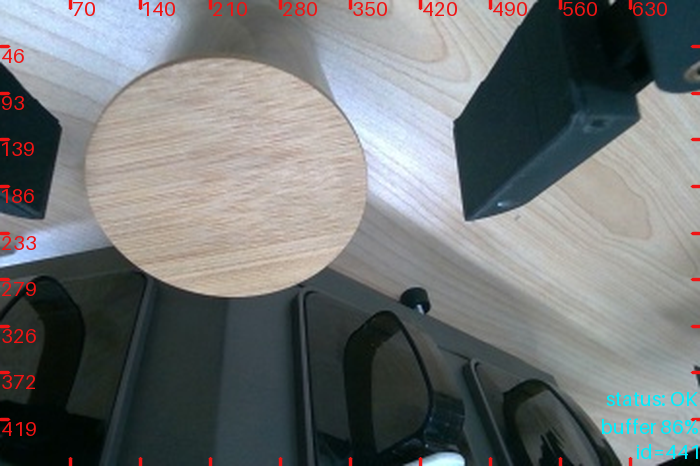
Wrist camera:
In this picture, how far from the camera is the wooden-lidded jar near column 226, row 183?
About 3.8 inches.

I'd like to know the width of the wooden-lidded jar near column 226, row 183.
About 2.5 inches.

